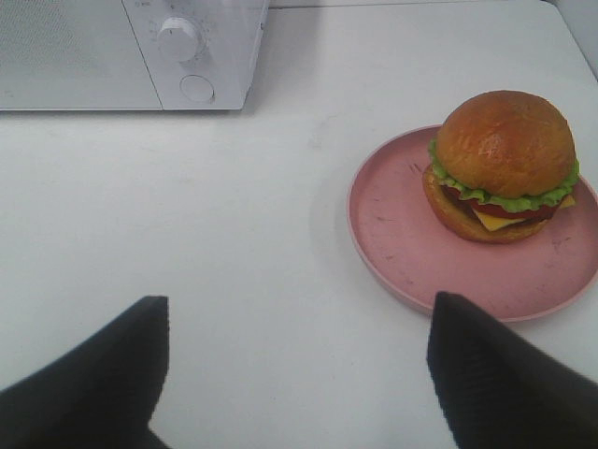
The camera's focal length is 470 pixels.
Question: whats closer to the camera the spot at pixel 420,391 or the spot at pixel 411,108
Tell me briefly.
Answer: Should be the spot at pixel 420,391.

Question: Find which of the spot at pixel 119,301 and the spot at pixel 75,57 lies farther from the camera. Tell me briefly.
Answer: Probably the spot at pixel 75,57.

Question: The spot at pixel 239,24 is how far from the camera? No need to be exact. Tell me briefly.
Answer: Maybe 482 mm.

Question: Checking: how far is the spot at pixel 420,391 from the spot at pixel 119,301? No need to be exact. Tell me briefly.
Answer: About 244 mm, straight-line.

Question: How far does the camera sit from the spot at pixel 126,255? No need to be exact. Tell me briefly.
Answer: Its depth is about 416 mm.

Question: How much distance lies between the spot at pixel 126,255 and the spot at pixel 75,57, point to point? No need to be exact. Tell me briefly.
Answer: I get 218 mm.

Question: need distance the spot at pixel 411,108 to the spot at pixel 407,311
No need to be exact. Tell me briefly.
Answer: They're about 252 mm apart.

